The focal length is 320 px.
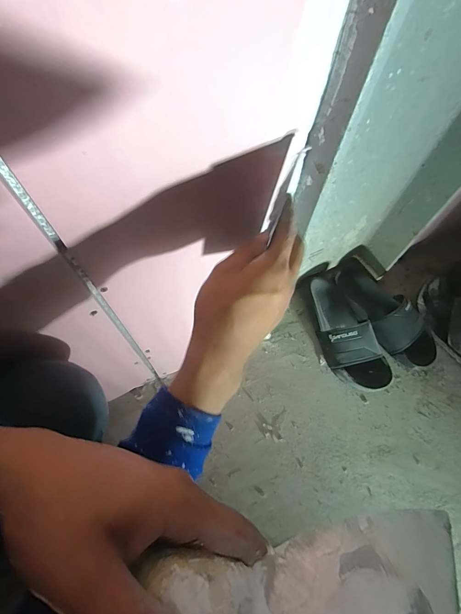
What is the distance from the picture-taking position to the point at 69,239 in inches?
9.72

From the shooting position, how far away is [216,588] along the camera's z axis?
0.137 m

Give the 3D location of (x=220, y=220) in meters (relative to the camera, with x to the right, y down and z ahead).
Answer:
(-0.011, -0.090, 0.326)

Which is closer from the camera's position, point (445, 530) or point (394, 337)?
point (445, 530)

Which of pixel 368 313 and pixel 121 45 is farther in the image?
pixel 368 313

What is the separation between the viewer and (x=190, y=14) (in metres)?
0.165

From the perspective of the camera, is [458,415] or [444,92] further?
[458,415]

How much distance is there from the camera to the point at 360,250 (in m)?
0.742

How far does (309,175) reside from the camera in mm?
316

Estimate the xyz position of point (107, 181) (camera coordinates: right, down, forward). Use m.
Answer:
(-0.086, -0.088, 0.222)

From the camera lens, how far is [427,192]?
21.41 inches

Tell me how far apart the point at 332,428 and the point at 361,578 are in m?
0.530

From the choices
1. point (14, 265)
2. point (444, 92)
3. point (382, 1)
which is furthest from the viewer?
point (444, 92)

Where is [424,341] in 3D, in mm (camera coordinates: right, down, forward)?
(412, 74, 672)

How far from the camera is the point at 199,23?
170 millimetres

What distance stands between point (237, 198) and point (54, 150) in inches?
6.82

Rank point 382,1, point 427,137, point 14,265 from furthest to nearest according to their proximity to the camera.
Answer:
point 427,137 > point 14,265 > point 382,1

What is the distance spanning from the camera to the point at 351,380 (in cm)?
64.1

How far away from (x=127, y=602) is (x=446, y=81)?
0.558m

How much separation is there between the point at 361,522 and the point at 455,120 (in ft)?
1.792

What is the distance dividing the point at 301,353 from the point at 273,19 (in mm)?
584

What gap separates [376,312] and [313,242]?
232 millimetres

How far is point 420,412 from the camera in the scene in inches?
25.27
